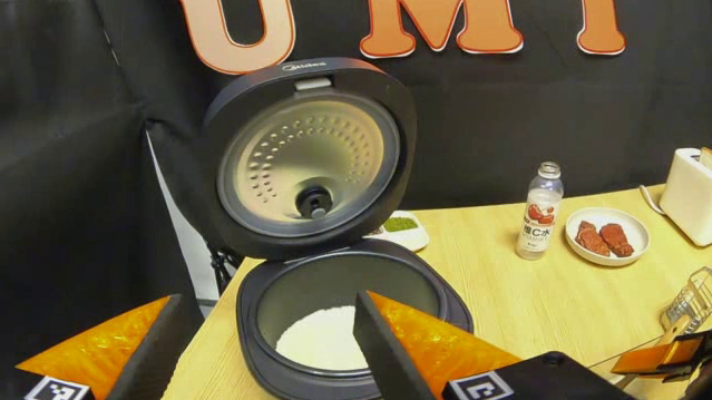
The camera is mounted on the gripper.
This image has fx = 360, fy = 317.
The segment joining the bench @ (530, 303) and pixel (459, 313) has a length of 25.6cm.
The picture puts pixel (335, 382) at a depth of 27.8cm.
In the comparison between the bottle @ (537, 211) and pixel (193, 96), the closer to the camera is the bottle @ (537, 211).
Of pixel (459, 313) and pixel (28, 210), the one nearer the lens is pixel (459, 313).
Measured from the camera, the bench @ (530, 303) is 50.2cm away.
